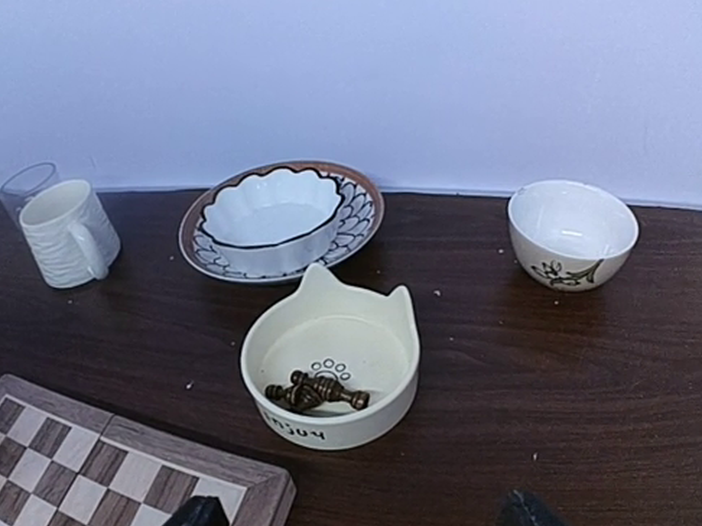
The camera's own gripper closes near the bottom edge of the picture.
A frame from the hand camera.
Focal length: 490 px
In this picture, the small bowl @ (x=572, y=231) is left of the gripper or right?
right
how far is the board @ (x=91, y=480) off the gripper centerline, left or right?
left: 180 millimeters
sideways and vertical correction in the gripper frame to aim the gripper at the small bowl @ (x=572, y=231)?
right: 205 millimeters, then down: 62 millimeters
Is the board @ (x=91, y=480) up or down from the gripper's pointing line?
down
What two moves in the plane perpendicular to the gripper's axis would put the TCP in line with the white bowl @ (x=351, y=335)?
left: 4 millimeters, then down: 121 millimeters
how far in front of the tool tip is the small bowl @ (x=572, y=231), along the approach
about 347 millimeters
